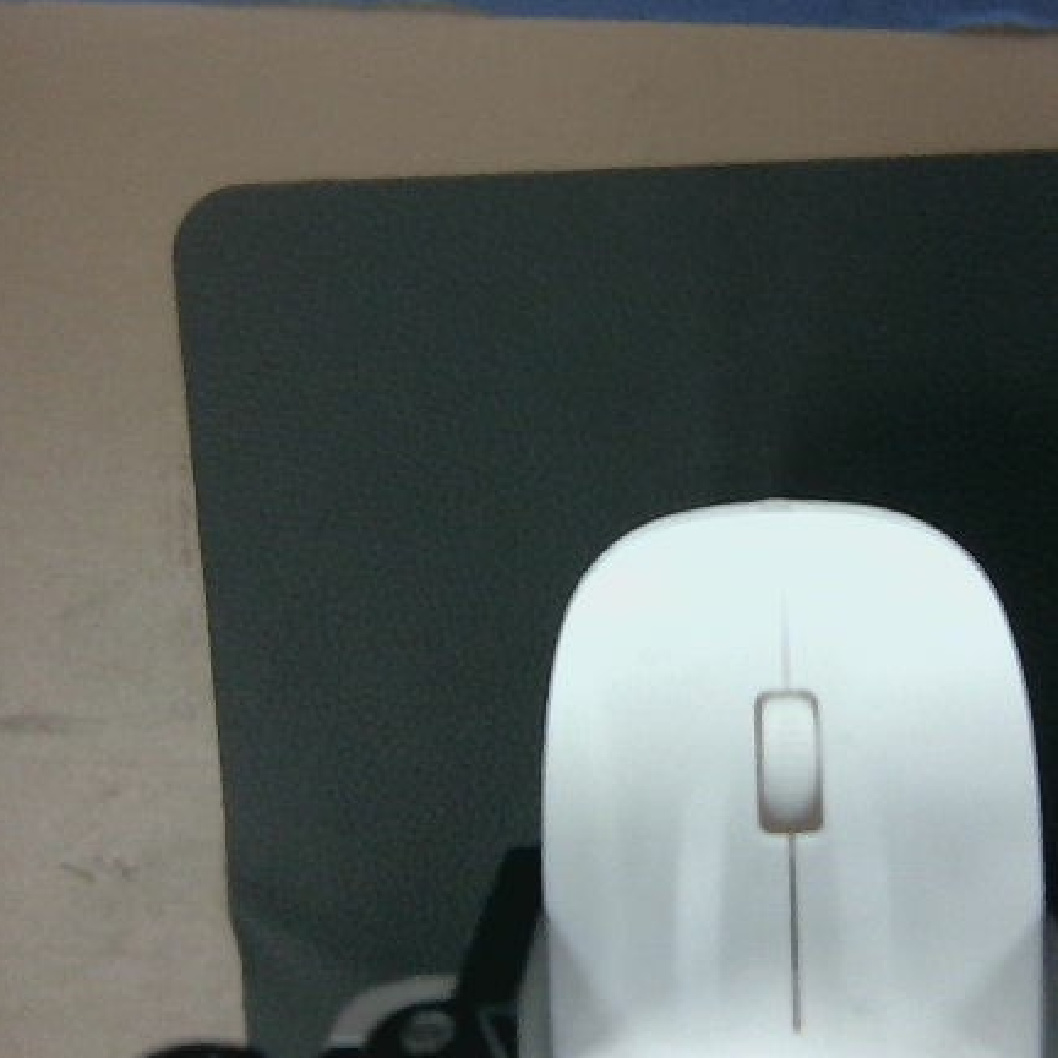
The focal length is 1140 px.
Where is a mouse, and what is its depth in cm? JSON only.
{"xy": [797, 851], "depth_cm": 12.9}
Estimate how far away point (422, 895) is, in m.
0.187
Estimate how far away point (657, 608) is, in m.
0.131
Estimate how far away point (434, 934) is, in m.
0.188
